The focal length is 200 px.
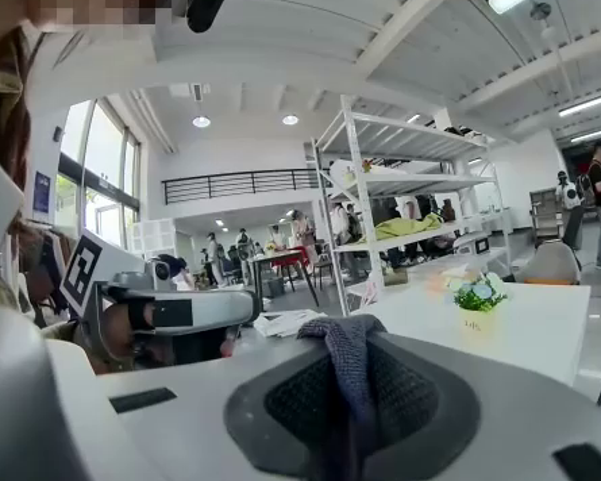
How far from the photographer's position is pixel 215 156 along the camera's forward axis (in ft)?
23.697

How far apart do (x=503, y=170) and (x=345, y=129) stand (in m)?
5.790

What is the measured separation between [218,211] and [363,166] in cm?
702.2

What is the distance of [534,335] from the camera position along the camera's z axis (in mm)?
287

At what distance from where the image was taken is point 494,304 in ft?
1.235

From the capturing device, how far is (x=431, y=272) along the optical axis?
1.537 m

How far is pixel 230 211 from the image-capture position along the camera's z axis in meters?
7.567

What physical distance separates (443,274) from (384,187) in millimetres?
928

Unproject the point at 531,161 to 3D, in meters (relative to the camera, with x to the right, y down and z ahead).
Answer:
(5.692, -2.077, 2.842)

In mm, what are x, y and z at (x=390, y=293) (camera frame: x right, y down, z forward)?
(602, 374, 1272)

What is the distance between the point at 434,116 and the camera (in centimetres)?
230.5

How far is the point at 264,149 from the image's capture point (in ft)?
24.877

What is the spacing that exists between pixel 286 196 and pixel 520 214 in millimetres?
7847

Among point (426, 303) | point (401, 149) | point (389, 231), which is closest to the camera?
point (426, 303)

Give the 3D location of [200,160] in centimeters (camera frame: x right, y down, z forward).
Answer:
(-370.1, -280.8, 713.1)

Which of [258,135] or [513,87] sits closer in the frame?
[513,87]

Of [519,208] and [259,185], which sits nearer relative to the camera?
[519,208]

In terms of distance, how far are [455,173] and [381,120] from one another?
6.030ft

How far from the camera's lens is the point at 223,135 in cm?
699.6

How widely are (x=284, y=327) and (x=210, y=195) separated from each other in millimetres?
6659

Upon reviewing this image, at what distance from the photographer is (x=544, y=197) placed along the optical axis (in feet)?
8.707

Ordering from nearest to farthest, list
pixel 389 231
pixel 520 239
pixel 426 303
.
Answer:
pixel 426 303 → pixel 389 231 → pixel 520 239

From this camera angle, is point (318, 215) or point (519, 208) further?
point (318, 215)
